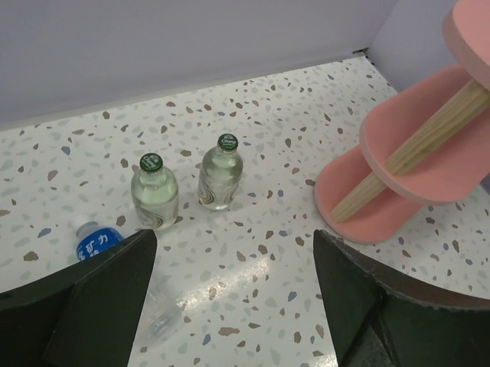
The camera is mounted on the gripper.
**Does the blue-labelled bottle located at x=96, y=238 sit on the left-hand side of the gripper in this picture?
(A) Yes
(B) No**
A

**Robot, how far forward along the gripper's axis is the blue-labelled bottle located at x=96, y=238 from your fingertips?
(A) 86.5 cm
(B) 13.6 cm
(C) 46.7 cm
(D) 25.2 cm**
B

